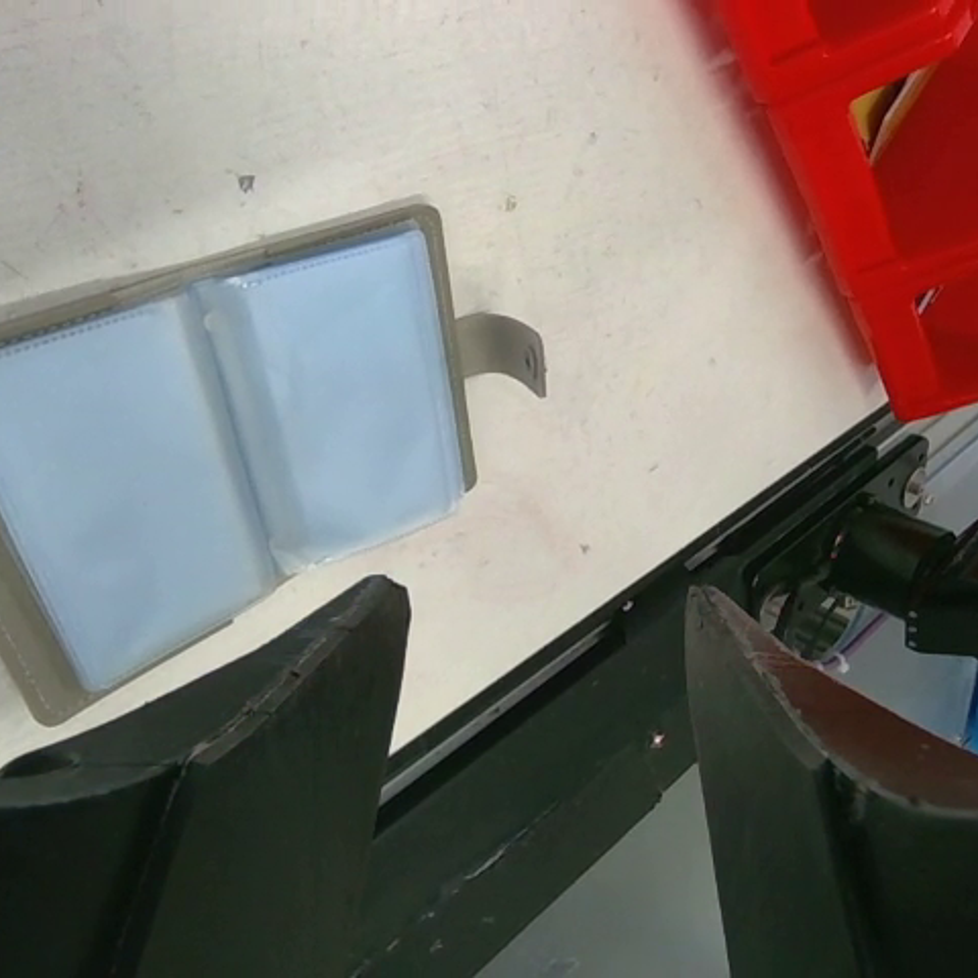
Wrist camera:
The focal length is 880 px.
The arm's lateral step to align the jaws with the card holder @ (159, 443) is 10.6cm to the left.
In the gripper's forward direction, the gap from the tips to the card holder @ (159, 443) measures 7.8cm.
